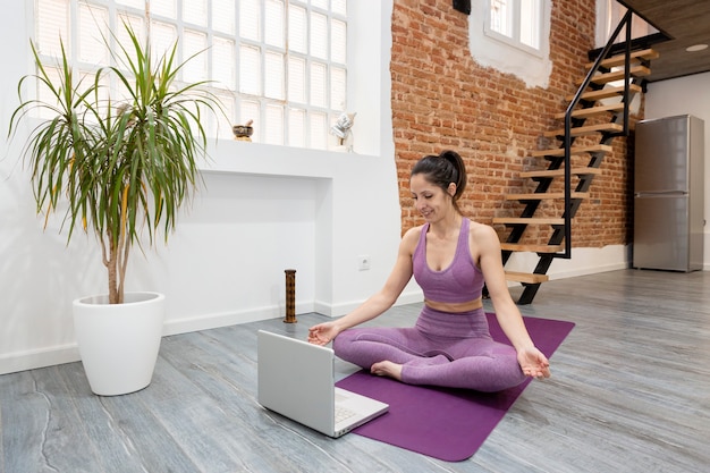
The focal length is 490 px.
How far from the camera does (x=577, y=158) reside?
19.2ft

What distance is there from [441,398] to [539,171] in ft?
11.9

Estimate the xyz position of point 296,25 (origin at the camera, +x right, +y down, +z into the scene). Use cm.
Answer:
(-43, -154, 360)

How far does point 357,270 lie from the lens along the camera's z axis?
3.68 meters

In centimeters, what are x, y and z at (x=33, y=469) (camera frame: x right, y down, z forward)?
(-92, 66, 141)

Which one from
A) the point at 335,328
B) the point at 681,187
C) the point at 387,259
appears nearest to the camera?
the point at 335,328

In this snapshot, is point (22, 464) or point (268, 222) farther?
point (268, 222)

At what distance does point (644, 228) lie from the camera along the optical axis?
646cm

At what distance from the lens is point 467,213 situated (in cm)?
455

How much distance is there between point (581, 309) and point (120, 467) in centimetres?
341

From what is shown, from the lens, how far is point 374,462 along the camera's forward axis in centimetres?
143

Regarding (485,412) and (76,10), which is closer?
(485,412)

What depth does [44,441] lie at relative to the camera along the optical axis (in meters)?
1.58

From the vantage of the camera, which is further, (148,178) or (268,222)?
(268,222)

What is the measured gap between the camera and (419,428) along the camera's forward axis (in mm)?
1649

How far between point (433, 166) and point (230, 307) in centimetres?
180

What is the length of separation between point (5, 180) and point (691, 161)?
6927 mm

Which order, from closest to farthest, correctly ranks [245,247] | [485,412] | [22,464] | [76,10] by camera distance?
[22,464] → [485,412] → [76,10] → [245,247]

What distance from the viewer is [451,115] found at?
432 centimetres

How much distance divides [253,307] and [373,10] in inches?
93.6

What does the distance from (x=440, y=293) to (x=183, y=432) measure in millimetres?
1133

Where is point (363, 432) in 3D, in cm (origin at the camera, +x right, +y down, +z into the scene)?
(3, 64, 162)

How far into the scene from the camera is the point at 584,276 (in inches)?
229
